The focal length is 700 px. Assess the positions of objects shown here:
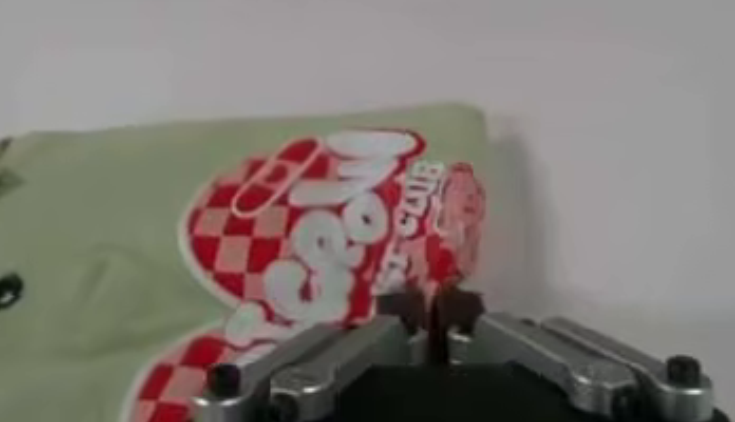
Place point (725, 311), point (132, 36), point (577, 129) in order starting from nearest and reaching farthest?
point (725, 311), point (577, 129), point (132, 36)

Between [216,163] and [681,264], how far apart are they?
214mm

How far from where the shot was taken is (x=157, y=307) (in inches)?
11.28

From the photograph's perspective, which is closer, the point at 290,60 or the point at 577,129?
the point at 577,129

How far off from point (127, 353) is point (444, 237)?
0.427 feet

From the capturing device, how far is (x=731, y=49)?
0.291 meters

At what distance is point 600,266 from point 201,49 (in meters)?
0.315

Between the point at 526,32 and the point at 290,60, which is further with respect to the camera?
the point at 290,60

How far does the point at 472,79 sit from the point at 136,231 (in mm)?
173

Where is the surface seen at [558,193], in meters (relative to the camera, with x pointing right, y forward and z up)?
(0.074, 0.265, 0.007)

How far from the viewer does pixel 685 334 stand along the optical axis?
210 millimetres

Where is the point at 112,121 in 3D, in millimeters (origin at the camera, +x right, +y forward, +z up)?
(-152, 424, 54)

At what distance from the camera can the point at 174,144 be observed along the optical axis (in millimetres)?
364

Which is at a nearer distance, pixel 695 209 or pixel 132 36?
pixel 695 209

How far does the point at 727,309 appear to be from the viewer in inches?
8.31

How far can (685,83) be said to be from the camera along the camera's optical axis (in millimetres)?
285

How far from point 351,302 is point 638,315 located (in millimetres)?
97

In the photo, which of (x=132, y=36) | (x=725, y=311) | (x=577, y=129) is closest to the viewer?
(x=725, y=311)

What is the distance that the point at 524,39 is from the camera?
347 millimetres

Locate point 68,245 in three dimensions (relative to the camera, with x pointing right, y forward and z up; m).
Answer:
(-0.138, 0.333, -0.015)

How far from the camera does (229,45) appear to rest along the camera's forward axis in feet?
1.472

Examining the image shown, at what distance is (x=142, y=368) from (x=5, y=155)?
0.221 metres

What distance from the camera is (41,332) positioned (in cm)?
29.7
